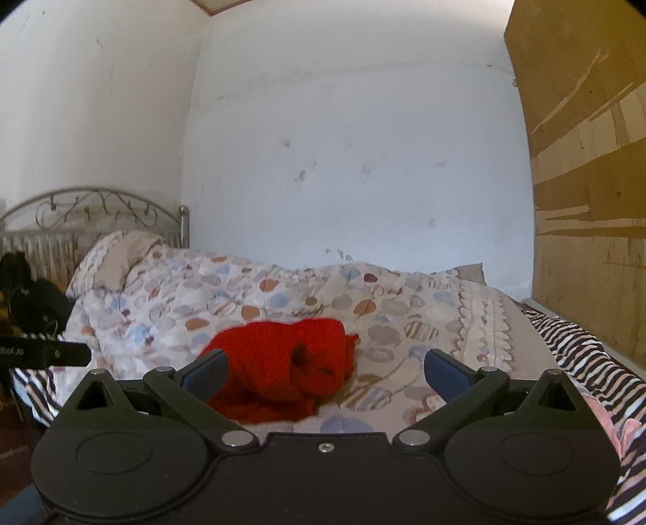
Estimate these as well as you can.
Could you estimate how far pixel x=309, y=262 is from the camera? roughly 178.0 cm
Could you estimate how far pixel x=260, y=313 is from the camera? roughly 76.2 cm
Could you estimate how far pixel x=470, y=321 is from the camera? roughly 64.4 cm
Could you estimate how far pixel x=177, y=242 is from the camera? roughly 197.6 cm
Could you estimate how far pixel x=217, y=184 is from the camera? roughly 192.2 cm
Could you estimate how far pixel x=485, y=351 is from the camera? roughly 50.8 cm
